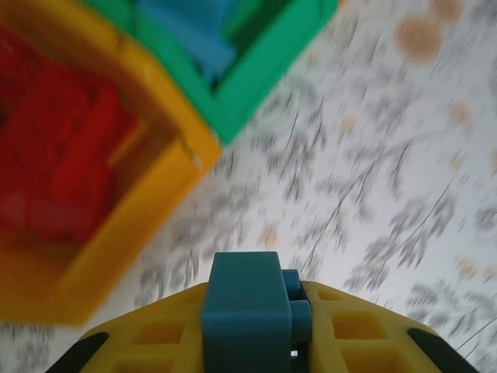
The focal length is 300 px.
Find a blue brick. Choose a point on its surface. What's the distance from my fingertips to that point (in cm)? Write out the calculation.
Where the fingertips would meet: at (256, 297), depth ~ 9.4 cm
Blue brick: at (241, 287), depth ~ 7.1 cm
Forward = object depth - fingertip depth = 7.1 - 9.4 = -2.3 cm
Right of the fingertips ~ -0.4 cm
Down from the fingertips ~ -1.1 cm
Total distance = sqrt(forward**2 + right**2 + down**2) = sqrt((-2.3)**2 + (-0.4)**2 + (-1.1)**2) = 2.6 cm
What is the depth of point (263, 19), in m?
0.192
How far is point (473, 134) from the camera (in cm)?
23.2
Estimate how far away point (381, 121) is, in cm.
22.2
